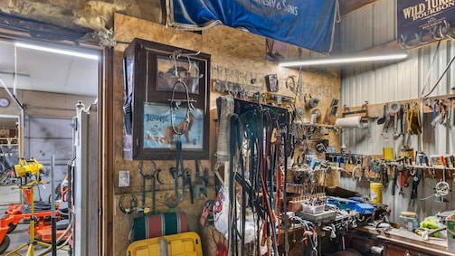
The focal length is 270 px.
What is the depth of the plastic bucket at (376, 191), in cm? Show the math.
Edges: (376, 182), (376, 204)
Real size: about 28.6 cm
Size in the image = 204 - 182 = 22 px
Depth = focal length * real size / size in the image = 270 * 28.6 / 22 = 351.0 cm
